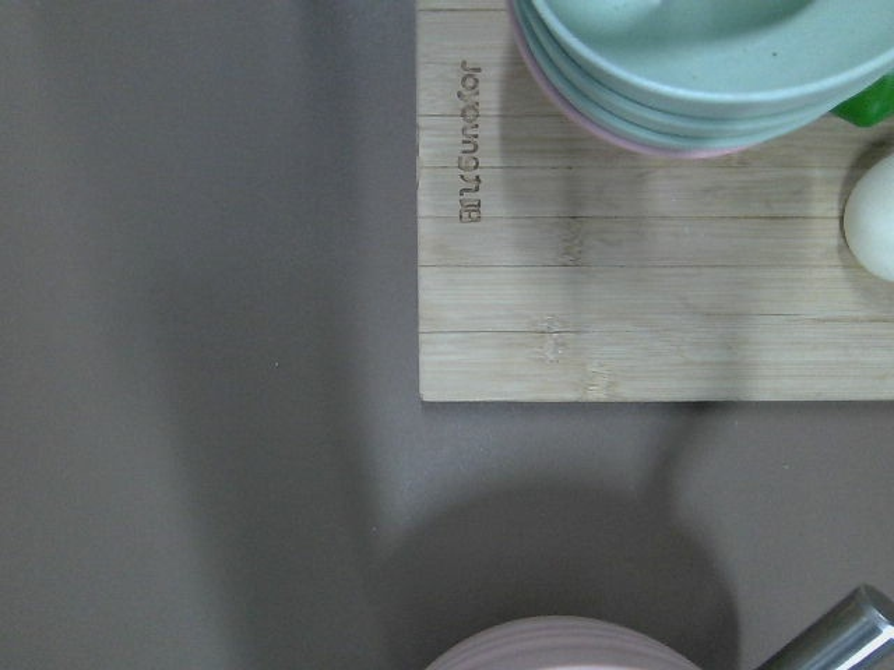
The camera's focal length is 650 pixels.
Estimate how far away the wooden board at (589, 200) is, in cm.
29.6
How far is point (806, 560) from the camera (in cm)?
32.7
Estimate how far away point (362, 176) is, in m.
0.304
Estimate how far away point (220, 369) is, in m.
0.316
